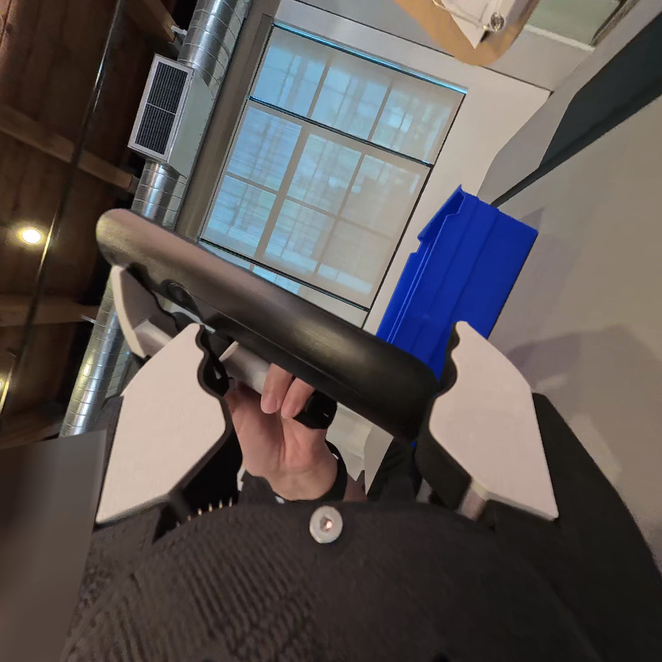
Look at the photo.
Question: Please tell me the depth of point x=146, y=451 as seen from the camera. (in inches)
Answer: approximately 2.6 in

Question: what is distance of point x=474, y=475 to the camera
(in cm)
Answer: approximately 6.2 cm

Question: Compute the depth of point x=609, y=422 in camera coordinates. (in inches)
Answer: approximately 6.1 in

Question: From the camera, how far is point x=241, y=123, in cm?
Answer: approximately 290.7 cm

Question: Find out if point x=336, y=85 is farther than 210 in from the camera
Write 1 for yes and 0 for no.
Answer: 0

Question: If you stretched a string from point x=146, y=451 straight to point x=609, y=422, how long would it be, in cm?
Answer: approximately 21.8 cm

